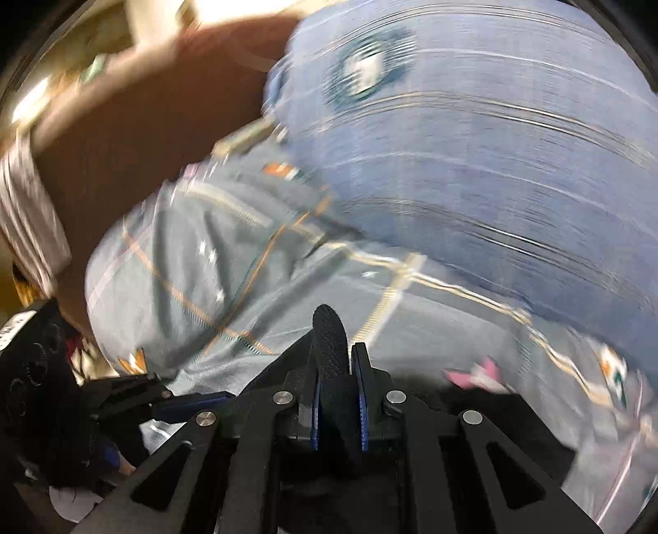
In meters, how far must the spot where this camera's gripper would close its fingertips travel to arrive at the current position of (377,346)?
0.17

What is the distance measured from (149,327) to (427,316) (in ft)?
1.28

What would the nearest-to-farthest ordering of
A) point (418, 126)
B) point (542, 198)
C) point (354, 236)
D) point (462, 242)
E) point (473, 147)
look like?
point (542, 198)
point (473, 147)
point (418, 126)
point (462, 242)
point (354, 236)

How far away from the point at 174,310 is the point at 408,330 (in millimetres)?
327

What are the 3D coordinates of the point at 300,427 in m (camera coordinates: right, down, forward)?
(-0.011, 0.043, 0.066)

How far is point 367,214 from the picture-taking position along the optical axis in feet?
1.33

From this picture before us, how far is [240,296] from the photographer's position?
14.49 inches

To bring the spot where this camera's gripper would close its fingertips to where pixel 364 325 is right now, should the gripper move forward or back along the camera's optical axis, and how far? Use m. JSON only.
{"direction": "forward", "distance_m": 0.182}

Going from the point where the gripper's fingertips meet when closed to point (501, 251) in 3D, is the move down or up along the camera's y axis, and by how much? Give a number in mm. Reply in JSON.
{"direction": "up", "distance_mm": 78}

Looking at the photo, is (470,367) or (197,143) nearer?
(470,367)

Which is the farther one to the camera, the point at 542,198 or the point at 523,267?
the point at 523,267

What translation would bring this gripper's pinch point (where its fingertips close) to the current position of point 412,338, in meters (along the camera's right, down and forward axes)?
(0.089, 0.029, 0.154)

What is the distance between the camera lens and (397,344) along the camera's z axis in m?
0.28

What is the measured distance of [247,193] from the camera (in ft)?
1.22

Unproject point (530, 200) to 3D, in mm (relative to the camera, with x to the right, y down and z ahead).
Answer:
(227, -96, 219)

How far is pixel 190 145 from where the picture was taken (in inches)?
18.08

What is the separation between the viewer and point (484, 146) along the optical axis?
0.23m

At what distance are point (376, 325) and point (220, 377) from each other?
214 millimetres

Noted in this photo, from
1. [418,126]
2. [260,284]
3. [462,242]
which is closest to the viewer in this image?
[418,126]

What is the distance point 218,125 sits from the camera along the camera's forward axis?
0.48 metres

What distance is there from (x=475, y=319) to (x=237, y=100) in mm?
675

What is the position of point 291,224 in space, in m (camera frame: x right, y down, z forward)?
(-0.071, -0.097, 0.401)

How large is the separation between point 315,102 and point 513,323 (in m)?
0.45

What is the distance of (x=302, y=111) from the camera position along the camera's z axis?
14.89 inches

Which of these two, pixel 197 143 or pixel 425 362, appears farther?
pixel 197 143

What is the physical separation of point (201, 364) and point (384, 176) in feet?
1.26

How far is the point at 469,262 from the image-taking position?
31.8 cm
